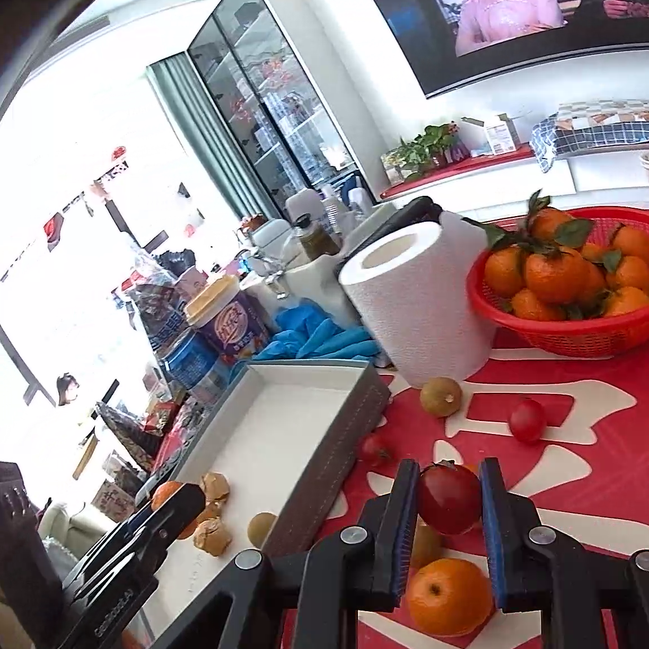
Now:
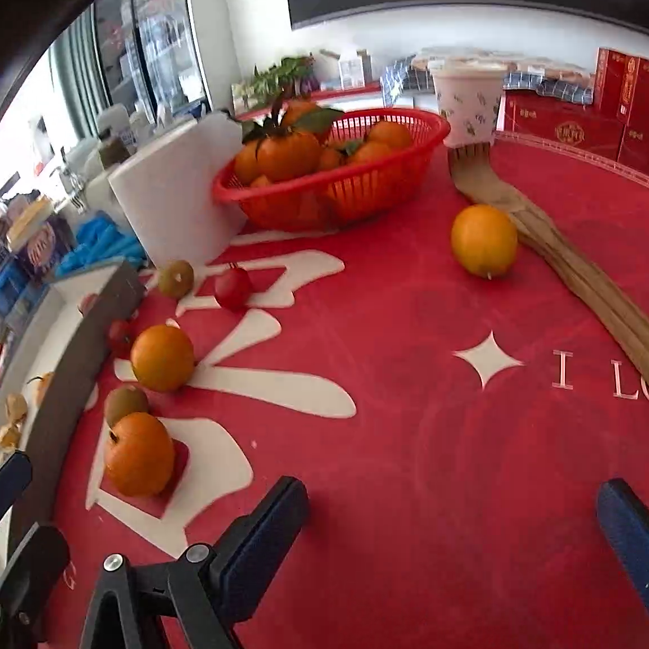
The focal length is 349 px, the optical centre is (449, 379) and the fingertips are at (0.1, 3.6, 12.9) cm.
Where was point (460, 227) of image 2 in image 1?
out of view
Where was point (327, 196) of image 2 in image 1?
[621, 332]
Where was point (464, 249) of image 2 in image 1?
out of view
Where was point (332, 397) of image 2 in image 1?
out of view
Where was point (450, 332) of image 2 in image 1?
out of view
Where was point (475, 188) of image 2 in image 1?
out of view
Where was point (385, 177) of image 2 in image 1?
out of view
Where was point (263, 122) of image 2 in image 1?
[512, 231]
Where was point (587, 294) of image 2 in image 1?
out of view
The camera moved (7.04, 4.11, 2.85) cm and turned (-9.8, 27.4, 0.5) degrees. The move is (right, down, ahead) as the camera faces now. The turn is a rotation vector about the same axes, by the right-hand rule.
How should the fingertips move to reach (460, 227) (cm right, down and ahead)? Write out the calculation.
Same point in image 1: out of view, so can't triangulate
Depth by eye ≈ 15.6 cm
Right of the camera ≈ 0.5 cm
Down from the camera ≈ -7.3 cm
From the fingertips = (right, down, depth) - fingertips = (0.5, -7.3, 15.6) - (0.1, 3.6, 12.9) = (0.4, -10.9, 2.7) cm
Between the fingers? no
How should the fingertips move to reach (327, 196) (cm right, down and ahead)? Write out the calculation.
Same point in image 1: (621, 332)
Lens distortion: too large to triangulate
Depth by eye ≈ 16.3 cm
Right of the camera ≈ -6.7 cm
Down from the camera ≈ -10.0 cm
From the fingertips = (right, down, depth) - fingertips = (-6.7, -10.0, 16.3) - (0.1, 3.6, 12.9) = (-6.8, -13.6, 3.4) cm
Between the fingers? no
